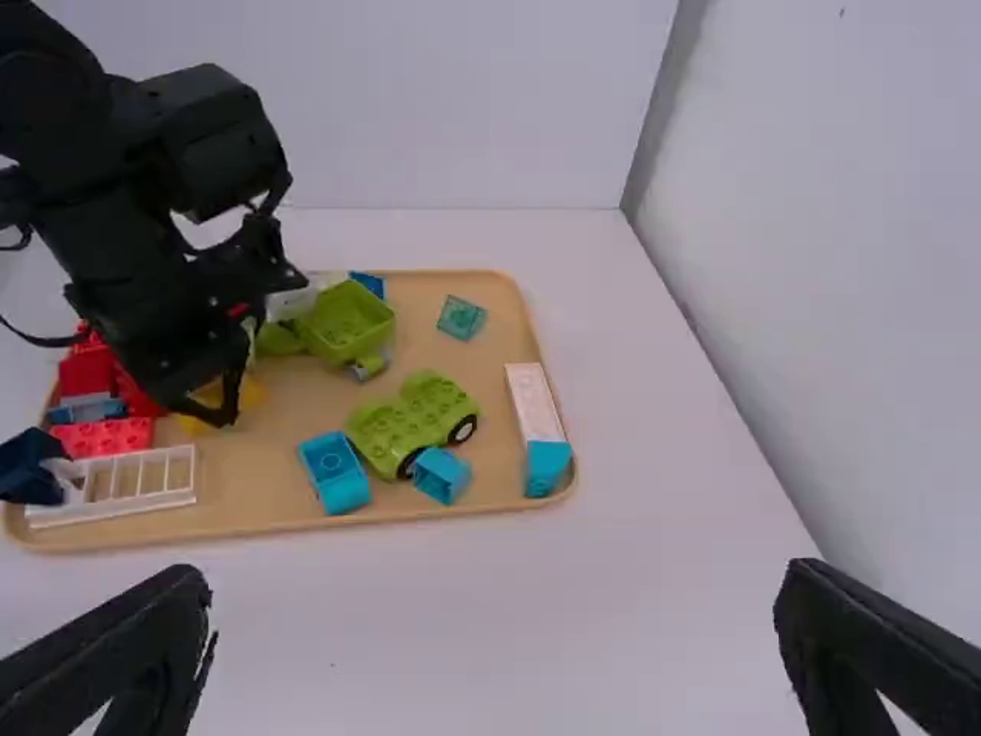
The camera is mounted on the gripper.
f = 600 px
The distance separating the wooden tray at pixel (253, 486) from the fingertips is 36.3 cm.
